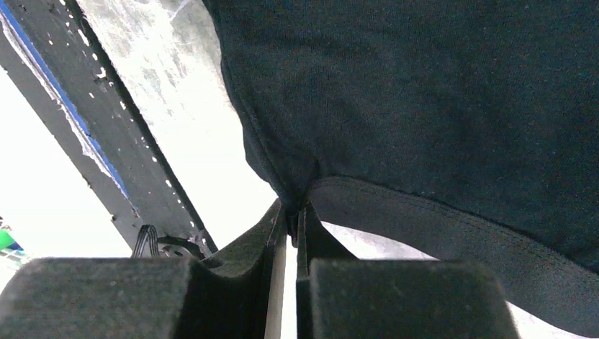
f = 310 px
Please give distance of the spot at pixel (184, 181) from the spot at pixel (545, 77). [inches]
8 in

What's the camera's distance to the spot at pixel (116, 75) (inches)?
8 in

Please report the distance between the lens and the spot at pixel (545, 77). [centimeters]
10 cm

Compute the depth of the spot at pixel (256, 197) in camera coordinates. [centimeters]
19 cm

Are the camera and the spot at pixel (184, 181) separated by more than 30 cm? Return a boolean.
false

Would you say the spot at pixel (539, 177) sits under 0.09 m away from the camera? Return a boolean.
false

